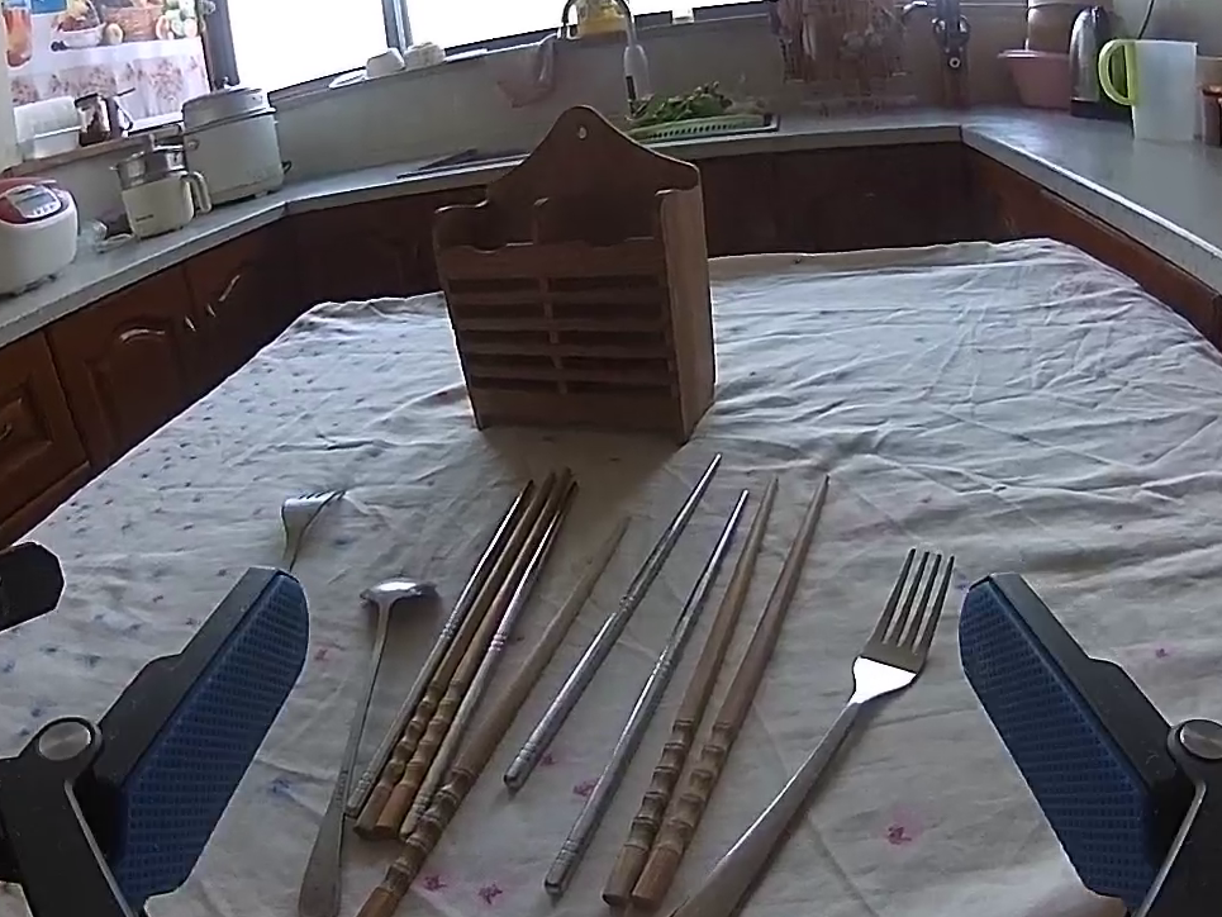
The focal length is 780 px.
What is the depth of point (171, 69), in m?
2.057
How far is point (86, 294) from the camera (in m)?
1.077
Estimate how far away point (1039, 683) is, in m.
0.080
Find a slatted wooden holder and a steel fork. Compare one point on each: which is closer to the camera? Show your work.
Slatted wooden holder: at (576, 309), depth ≈ 43.5 cm
Steel fork: at (816, 759), depth ≈ 21.7 cm
Comparison: 21.7 < 43.5
Closer to the camera: steel fork
